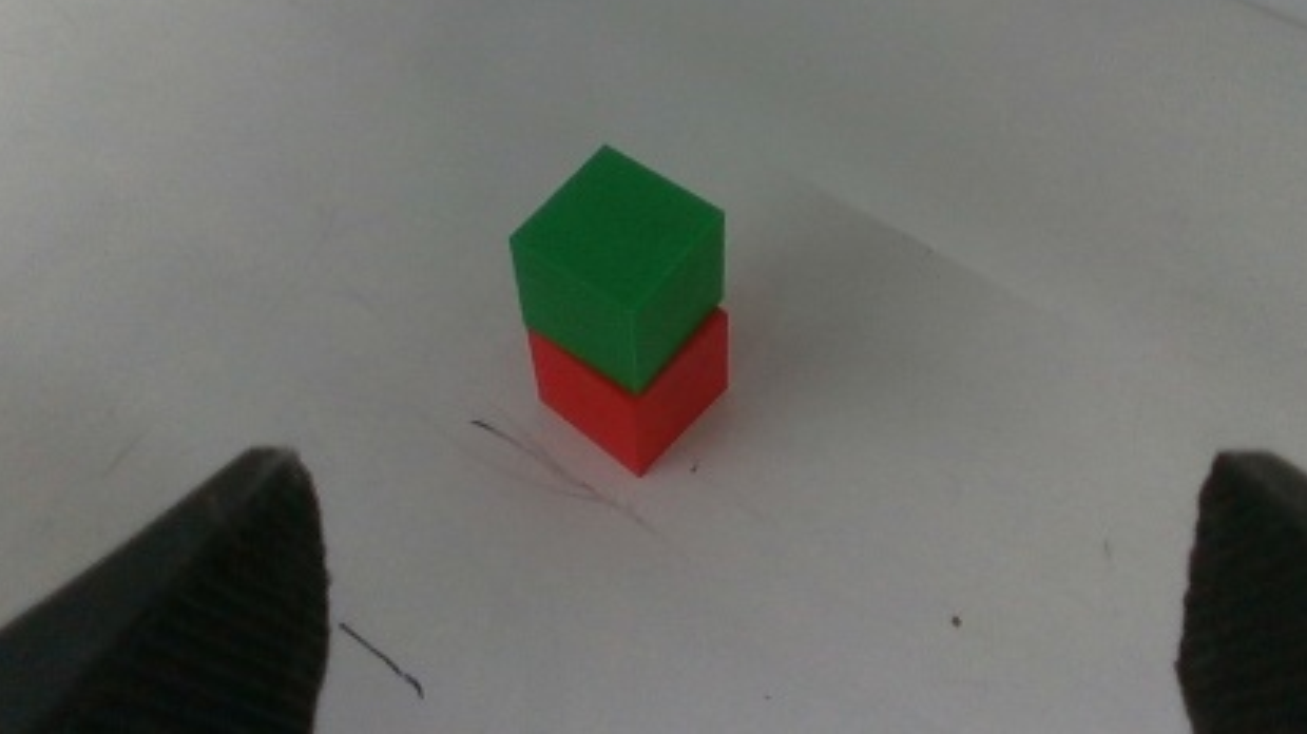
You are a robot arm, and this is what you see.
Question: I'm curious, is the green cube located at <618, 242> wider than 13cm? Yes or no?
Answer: no

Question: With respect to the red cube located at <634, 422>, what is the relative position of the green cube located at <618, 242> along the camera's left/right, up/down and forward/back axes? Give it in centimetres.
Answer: left by 0.4cm, up by 6.3cm, back by 3.8cm

